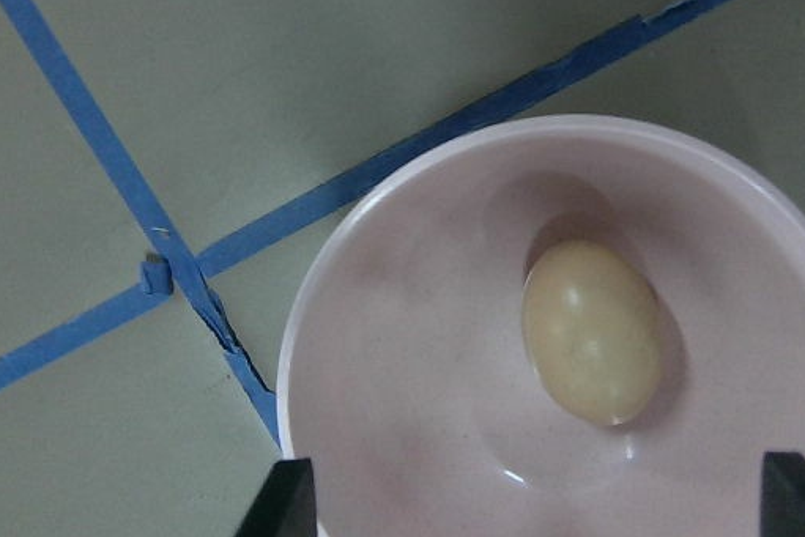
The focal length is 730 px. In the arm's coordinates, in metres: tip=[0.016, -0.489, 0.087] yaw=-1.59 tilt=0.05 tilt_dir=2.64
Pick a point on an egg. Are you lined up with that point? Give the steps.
Egg: pixel (591, 340)
Going straight down, the gripper lands at: (517, 348)
Offset right in the picture ~ 0.020 m
Offset up in the picture ~ 0.012 m
Picture right, in the arm's axes = (cos(yaw), sin(yaw)) = (cos(-1.59), sin(-1.59)) = (-0.019, -1.000)
Picture up, in the arm's axes = (-sin(yaw), cos(yaw)) = (1.000, -0.019)
Move = offset right * picture right + offset up * picture up = 0.020 * (-0.019, -1.000) + 0.012 * (1.000, -0.019) = (0.012, -0.020) m
Goal = tip + move = (0.016, -0.489) + (0.012, -0.020) = (0.028, -0.509) m
Length of the move = sqrt(0.012**2 + (-0.020)**2) = 0.023 m
Lined up (within 0.02 m)? 0.023 >= 0.02, so no
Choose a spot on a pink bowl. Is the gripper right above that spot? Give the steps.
Pink bowl: pixel (459, 479)
Going straight down, the gripper lands at: (517, 348)
Offset right in the picture ~ -0.020 m
Offset up in the picture ~ -0.039 m
Picture right, in the arm's axes = (cos(yaw), sin(yaw)) = (cos(-1.59), sin(-1.59)) = (-0.019, -1.000)
Picture up, in the arm's axes = (-sin(yaw), cos(yaw)) = (1.000, -0.019)
Move = offset right * picture right + offset up * picture up = -0.020 * (-0.019, -1.000) + (-0.039) * (1.000, -0.019) = (-0.039, 0.021) m
Goal = tip + move = (0.016, -0.489) + (-0.039, 0.021) = (-0.023, -0.468) m
Length of the move = sqrt((-0.039)**2 + 0.021**2) = 0.044 m
Lined up (within 0.02 m)? 0.044 >= 0.02, so no
